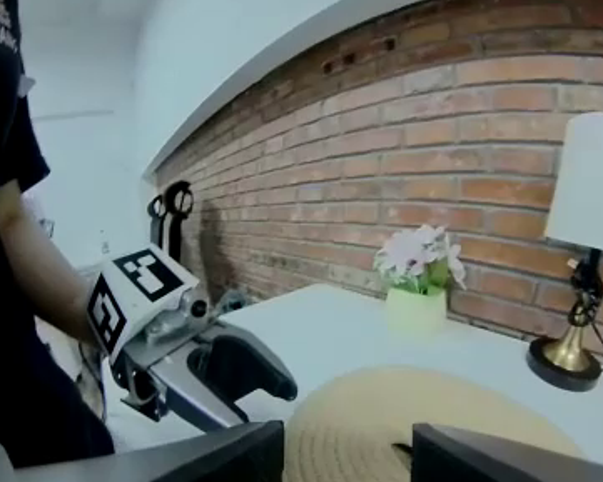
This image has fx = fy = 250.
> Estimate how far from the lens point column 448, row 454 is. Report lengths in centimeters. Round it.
5
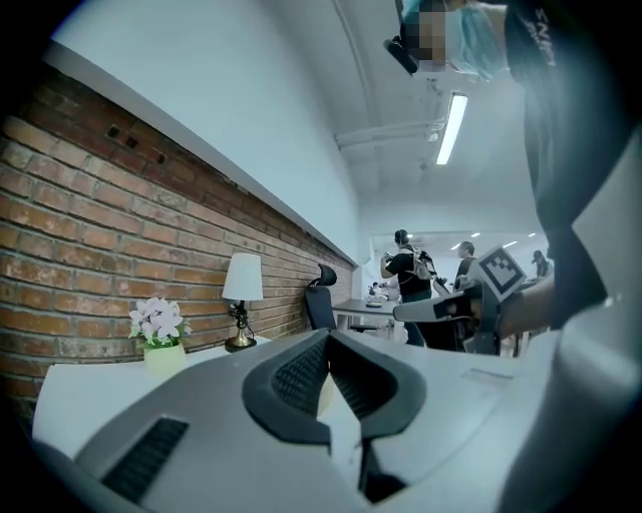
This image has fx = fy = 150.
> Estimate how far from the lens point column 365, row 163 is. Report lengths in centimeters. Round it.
246
